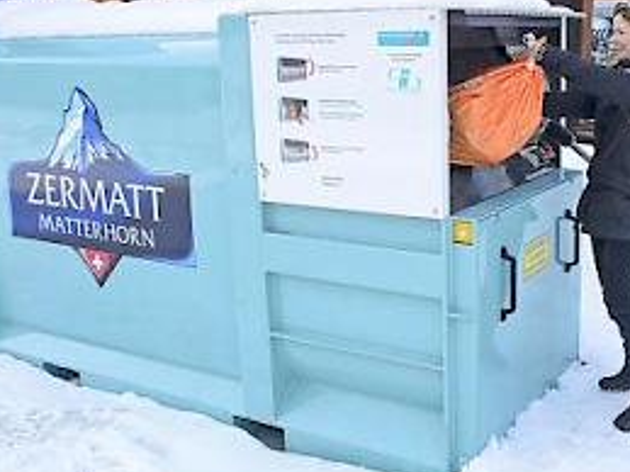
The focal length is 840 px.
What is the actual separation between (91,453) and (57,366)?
93 centimetres

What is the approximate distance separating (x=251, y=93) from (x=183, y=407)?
1457 mm

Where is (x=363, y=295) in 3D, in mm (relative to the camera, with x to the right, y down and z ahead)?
(195, 226, 3235)

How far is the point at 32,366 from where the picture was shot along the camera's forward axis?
4530 mm

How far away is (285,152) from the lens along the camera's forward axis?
327 centimetres

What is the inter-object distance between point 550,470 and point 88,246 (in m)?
2.32

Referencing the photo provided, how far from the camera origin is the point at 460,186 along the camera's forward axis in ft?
10.1

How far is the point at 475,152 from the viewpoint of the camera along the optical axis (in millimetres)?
3010

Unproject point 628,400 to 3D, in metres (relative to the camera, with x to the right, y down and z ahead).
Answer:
(1.46, 0.77, 3.77)

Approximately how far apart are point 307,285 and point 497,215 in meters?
0.80

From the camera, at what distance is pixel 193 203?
366 cm

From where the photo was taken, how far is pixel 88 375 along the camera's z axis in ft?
13.9

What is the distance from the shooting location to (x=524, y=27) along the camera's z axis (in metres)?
3.58

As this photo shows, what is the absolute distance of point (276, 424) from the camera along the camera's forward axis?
11.7 ft

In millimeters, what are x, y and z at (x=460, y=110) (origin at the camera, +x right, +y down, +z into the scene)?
(526, -449, 2970)

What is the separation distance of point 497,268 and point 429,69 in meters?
0.82

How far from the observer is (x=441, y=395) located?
10.3ft

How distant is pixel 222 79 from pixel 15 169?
59.0 inches
